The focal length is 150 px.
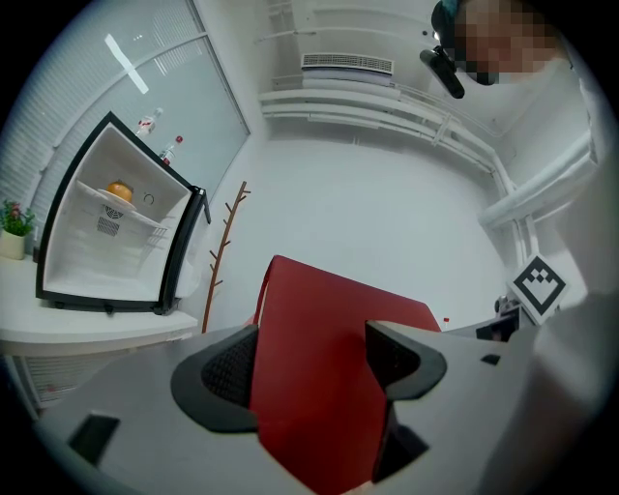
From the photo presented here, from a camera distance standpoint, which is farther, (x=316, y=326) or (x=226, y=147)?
(x=226, y=147)

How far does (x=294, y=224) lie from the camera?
1.239 metres

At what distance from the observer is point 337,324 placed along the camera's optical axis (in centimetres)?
11.4

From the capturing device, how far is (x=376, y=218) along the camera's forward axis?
1179mm

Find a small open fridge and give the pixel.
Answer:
(116, 242)

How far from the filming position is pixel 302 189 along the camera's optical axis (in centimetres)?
133.3

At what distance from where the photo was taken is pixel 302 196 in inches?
51.51

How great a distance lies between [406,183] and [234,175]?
67.30 inches

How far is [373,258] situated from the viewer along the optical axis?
1.090m

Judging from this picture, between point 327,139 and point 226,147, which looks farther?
point 327,139

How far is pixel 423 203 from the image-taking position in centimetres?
117.2

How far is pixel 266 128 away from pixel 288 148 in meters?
0.428

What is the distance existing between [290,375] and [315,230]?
1149 millimetres

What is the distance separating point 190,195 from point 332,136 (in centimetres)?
175.0

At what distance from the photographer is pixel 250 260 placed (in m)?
1.193

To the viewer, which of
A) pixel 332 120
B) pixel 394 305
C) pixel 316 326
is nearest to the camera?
pixel 316 326

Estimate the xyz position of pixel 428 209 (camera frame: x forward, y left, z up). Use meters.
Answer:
(1.150, -1.133, 0.378)

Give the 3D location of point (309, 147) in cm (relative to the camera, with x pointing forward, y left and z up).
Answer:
(149.5, 2.2, 118.0)
